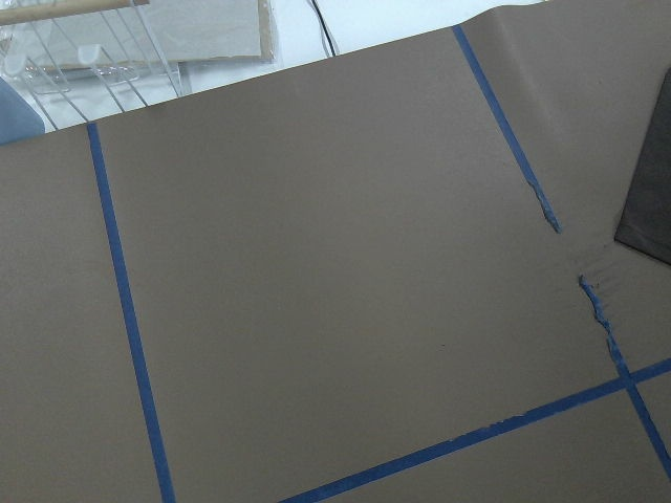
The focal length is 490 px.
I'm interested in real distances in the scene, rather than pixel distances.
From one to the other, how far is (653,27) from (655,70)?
0.06 meters

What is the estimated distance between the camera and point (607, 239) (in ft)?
1.54

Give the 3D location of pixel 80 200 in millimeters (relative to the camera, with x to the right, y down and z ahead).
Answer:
(-249, -52, 474)

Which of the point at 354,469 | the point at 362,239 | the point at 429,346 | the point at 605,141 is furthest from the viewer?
the point at 605,141

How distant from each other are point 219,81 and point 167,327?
0.34 metres

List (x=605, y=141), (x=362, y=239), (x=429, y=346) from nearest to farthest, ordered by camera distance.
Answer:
1. (x=429, y=346)
2. (x=362, y=239)
3. (x=605, y=141)

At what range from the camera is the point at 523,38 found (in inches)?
21.09

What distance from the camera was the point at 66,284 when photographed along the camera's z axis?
0.45 meters

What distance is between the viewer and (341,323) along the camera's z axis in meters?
0.44

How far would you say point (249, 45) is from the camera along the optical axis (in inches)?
24.83

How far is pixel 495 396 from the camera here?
1.393ft

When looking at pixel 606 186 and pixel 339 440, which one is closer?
pixel 339 440

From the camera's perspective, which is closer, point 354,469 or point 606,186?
point 354,469

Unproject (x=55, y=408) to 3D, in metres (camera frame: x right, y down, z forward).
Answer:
(-0.241, 0.132, 0.417)

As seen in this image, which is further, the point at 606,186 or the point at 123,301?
the point at 606,186

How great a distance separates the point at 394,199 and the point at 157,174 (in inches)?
9.26

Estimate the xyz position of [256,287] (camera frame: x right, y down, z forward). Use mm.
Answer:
(-74, 31, 450)

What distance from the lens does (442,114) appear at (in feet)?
1.66

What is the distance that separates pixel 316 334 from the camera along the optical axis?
1.439 feet

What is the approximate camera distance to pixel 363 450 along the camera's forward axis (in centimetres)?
41.1

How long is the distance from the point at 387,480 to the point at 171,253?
0.28 meters

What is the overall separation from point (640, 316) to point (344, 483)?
12.04 inches

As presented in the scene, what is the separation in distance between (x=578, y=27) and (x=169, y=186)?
0.48 metres
